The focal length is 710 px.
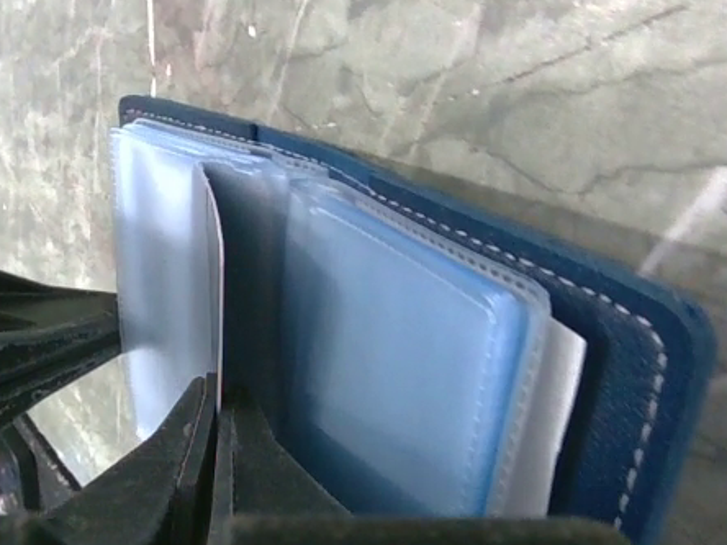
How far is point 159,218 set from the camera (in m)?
0.168

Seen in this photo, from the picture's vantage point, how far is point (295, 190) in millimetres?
132

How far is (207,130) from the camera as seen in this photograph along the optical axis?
0.158 meters

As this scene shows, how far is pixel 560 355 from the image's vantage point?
0.318 ft

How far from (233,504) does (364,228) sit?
5.5cm

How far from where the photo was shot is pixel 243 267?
0.148m

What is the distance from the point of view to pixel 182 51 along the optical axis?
0.165 metres

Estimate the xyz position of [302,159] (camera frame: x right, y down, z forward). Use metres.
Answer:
(-0.012, -0.022, 0.137)

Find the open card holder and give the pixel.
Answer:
[616, 349]

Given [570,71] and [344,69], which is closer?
[570,71]

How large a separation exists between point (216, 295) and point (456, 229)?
6.5 centimetres

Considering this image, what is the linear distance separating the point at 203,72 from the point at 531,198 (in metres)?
0.088

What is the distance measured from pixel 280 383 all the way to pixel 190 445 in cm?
4.9

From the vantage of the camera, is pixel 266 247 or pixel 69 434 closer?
pixel 266 247

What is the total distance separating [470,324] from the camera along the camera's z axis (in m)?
0.104

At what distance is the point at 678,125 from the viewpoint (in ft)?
0.294

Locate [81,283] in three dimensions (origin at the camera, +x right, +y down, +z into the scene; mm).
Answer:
(-103, 4, 248)

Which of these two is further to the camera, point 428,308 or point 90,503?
point 428,308
